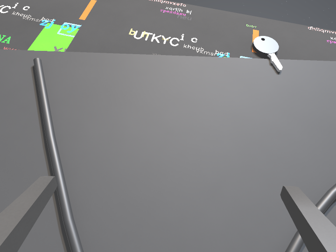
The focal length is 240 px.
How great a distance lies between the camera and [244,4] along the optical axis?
1.74 meters

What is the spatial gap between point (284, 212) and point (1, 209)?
187 millimetres

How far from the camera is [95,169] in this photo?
171mm

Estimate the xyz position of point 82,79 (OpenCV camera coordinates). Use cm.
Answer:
(-7.6, -4.1, 21.1)

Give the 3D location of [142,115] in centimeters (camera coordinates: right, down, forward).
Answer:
(-2.0, -0.9, 19.6)

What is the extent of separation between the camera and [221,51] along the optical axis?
24.0 cm

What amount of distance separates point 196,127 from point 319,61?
0.15 m

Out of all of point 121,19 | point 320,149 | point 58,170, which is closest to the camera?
point 58,170

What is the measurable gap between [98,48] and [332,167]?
0.23 meters

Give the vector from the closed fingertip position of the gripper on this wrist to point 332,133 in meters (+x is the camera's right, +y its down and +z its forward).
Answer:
(0.135, -0.021, 0.087)

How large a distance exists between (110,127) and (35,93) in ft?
0.23

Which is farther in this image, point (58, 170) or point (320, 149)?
point (320, 149)

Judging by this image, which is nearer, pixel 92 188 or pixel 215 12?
pixel 92 188

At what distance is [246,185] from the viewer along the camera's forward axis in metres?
0.17

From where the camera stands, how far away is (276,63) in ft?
0.76

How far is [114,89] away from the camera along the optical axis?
0.21 meters

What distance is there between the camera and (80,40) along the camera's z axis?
0.24 m

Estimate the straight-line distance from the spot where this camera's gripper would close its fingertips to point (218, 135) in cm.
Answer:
9.2

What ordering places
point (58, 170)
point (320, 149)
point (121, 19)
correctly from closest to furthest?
point (58, 170) < point (320, 149) < point (121, 19)

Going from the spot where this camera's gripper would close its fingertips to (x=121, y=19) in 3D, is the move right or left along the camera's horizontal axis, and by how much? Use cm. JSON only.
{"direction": "left", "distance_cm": 4.9}

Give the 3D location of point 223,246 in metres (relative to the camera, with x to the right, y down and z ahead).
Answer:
(0.035, 0.076, 0.150)

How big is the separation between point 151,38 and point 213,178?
0.15 metres

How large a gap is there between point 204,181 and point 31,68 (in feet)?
0.59

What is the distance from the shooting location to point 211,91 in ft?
0.70

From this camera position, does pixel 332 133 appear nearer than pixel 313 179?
No

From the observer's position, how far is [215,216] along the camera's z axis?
159mm
